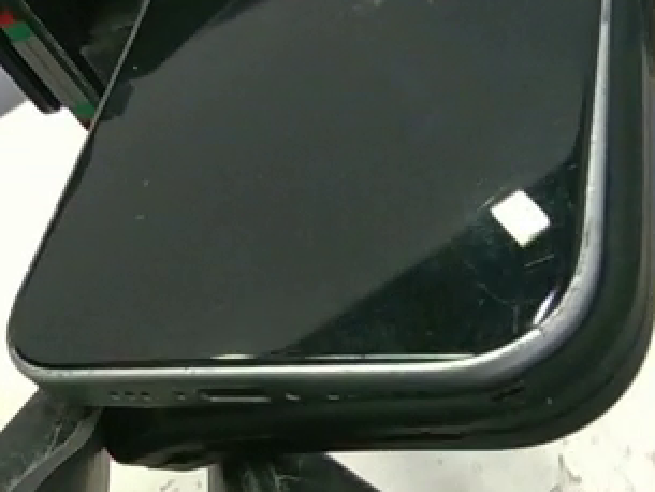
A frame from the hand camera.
I want the one farther from the camera, the spot at 104,364 or the spot at 411,480.
The spot at 411,480
what is distance of the spot at 548,366 to the camera
3.3 inches
Quick one: depth of the spot at 226,308?
3.9 inches
Answer this for the image: the spot at 164,164 closer to the camera than the spot at 477,192? Answer yes or no.
No
Could you estimate how far the spot at 67,44 is from the camera?
6.9 inches
What is the true 3D distance from the spot at 164,164 to the spot at 477,192?
1.7 inches
How far do you reckon the spot at 104,364 is from the spot at 226,308?
0.6 inches
